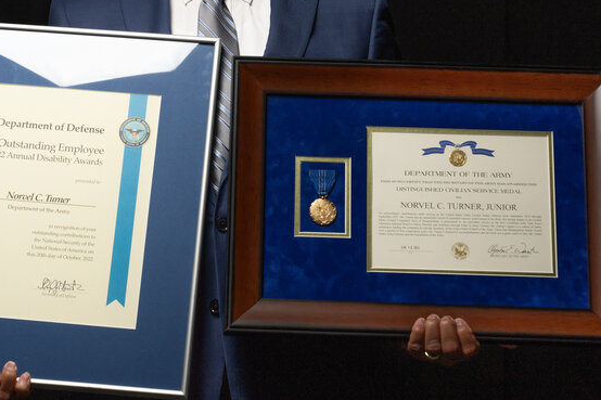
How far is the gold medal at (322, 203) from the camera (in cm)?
117.2
